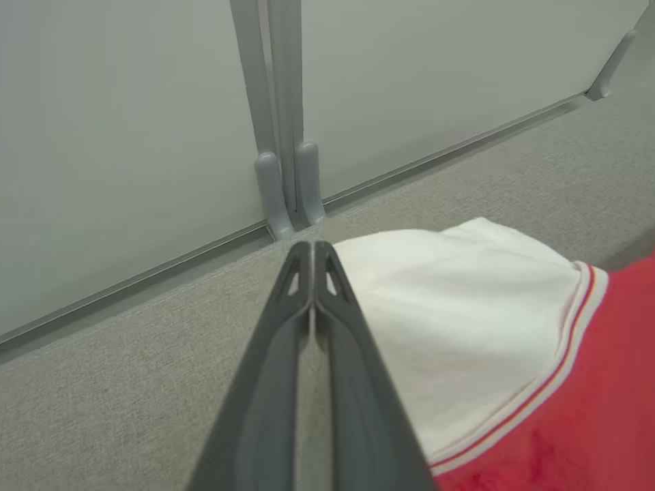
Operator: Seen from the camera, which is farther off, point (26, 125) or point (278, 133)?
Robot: point (278, 133)
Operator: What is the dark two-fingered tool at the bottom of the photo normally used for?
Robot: gripping and picking things up
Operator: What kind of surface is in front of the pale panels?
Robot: a flat grey, speckled surface
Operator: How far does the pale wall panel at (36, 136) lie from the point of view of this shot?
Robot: approx. 332 millimeters
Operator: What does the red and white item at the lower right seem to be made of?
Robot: It seems to be made of soft fabric.
